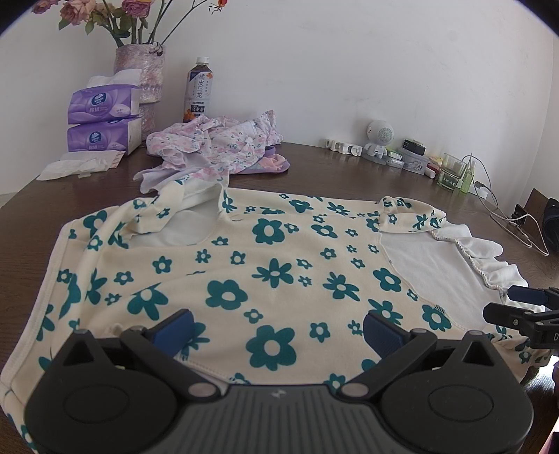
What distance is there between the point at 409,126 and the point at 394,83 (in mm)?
165

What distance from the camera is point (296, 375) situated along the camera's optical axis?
13.6 centimetres

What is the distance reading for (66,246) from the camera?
6.41 inches

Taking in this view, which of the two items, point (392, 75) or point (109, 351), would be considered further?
point (392, 75)

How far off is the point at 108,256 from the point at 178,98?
1.805 feet

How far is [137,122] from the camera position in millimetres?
418

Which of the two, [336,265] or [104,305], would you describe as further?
[336,265]

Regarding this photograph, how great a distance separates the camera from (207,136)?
0.44 metres

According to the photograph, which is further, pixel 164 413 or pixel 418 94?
pixel 418 94

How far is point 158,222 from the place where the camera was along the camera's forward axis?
0.23 m

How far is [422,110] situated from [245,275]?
34.77 inches

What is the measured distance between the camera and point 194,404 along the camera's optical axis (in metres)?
0.05

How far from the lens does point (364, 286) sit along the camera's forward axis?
21.3 cm

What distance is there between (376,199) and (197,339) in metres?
0.38

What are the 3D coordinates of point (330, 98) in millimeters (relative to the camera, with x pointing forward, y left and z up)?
(640, -149, 443)

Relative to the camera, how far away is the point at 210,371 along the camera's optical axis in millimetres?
128

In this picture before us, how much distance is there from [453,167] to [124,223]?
2.921 feet

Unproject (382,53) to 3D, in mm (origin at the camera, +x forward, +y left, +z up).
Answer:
(568, -313, 603)

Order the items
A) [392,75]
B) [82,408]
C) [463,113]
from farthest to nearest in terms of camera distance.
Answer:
1. [463,113]
2. [392,75]
3. [82,408]

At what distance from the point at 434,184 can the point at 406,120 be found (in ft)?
0.79

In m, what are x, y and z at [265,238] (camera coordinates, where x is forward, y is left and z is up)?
(0.243, 0.013, 0.013)

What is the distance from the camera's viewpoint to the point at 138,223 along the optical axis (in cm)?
20.4

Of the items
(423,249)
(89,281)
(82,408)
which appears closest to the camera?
(82,408)
